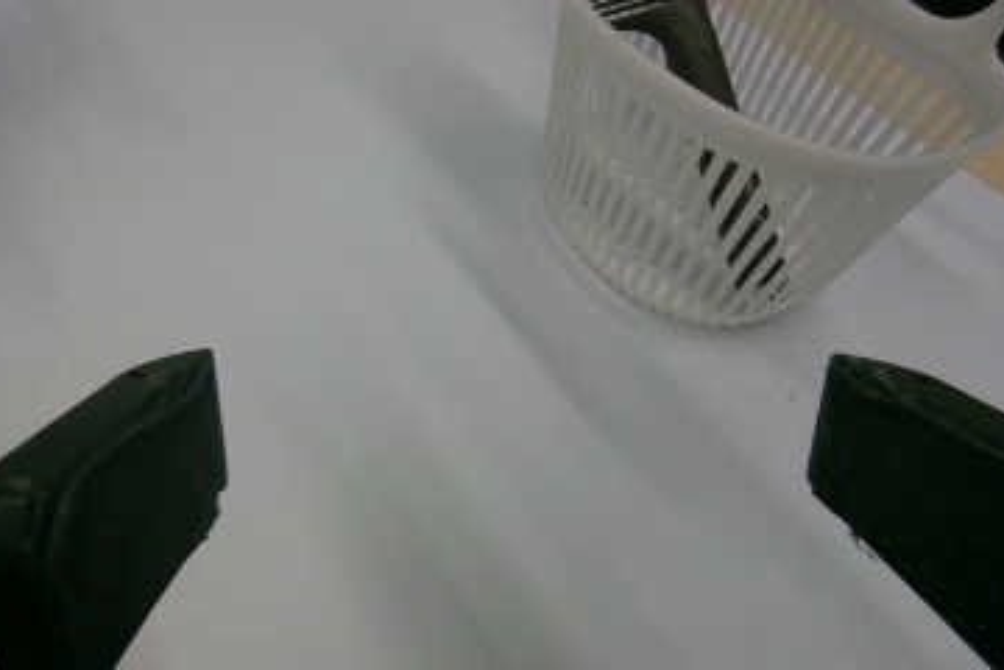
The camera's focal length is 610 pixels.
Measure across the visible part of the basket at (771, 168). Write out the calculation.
Real span ≈ 12.8 cm
Edges: (545, 163), (963, 163)
Span in the image = 963 - 545 = 418 px
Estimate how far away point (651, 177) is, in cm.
18.6
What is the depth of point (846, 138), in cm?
21.7
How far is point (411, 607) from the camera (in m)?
0.181
